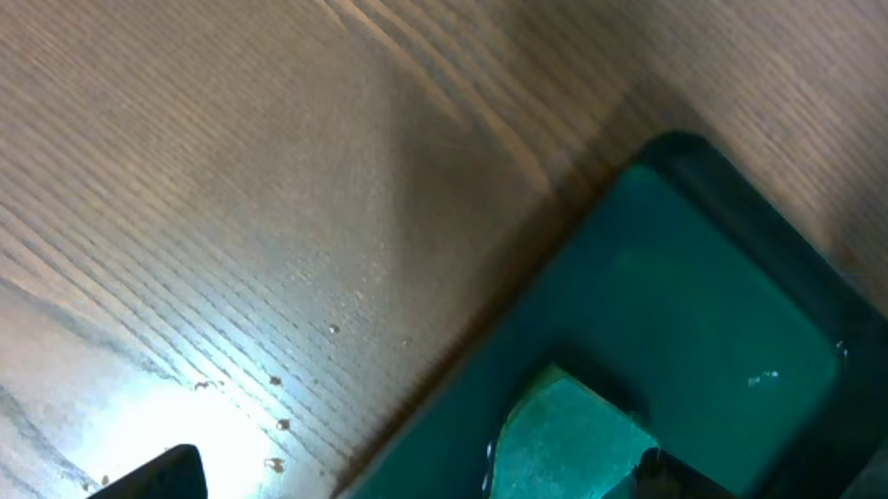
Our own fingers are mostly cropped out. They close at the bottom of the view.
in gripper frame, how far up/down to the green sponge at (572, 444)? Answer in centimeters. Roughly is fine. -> In the gripper frame, the vertical correction needed to align with the green sponge at (572, 444) is 11 cm down.
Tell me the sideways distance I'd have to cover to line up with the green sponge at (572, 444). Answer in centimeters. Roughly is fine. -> The off-center distance of the green sponge at (572, 444) from the gripper centerline is 7 cm to the right.
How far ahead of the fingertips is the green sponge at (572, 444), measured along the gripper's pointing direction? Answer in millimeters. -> The gripper's remaining advance to be level with the green sponge at (572, 444) is 124 mm.
